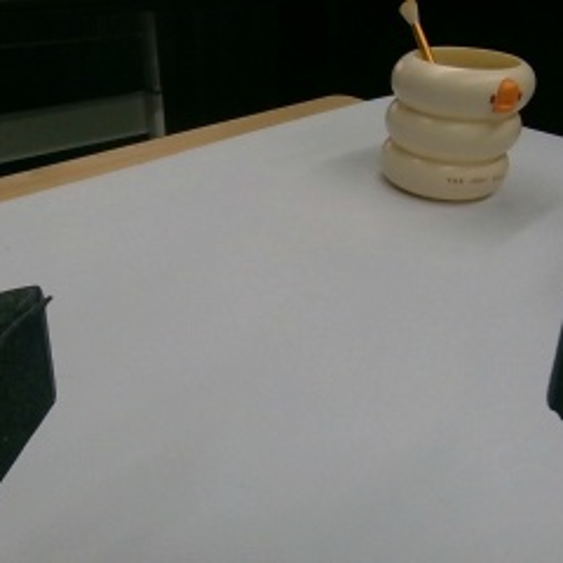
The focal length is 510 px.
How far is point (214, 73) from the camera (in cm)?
192.6
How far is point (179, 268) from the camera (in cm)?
32.3
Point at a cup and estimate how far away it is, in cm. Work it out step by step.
Position in the image: (460, 95)
Opposite edges: (388, 112), (518, 133)
Span in pixels = sqrt((518 - 388)^2 + (133 - 112)^2) = 132 px
True span: about 9.6 cm
Distance from the camera = focal length * true span / span in pixels = 510 * 9.6 / 132 = 37.1 cm
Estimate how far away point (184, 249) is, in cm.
34.3
